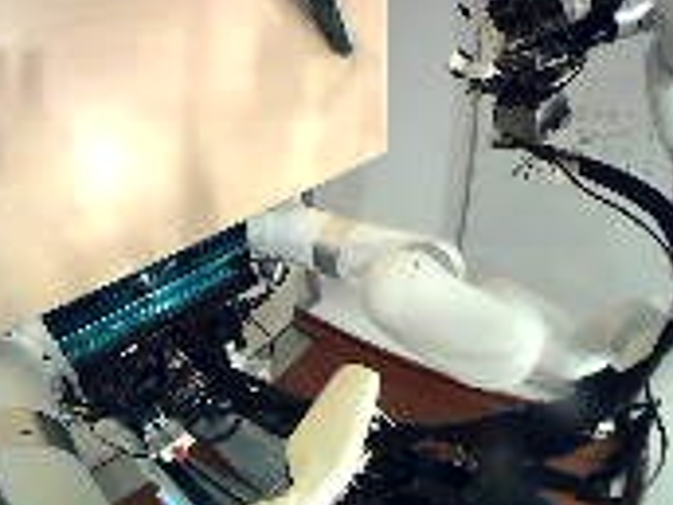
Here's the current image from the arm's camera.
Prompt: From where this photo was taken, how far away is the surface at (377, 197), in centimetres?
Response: Estimated at 144.6 centimetres.

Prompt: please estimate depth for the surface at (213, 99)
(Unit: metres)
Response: The depth is 0.301 metres.

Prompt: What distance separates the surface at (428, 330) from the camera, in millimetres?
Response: Somewhere near 292 millimetres.

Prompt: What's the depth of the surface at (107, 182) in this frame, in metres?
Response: It's roughly 0.240 metres from the lens.

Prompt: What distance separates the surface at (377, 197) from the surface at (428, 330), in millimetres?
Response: About 1209 millimetres.

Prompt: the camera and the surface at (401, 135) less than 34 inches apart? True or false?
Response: False

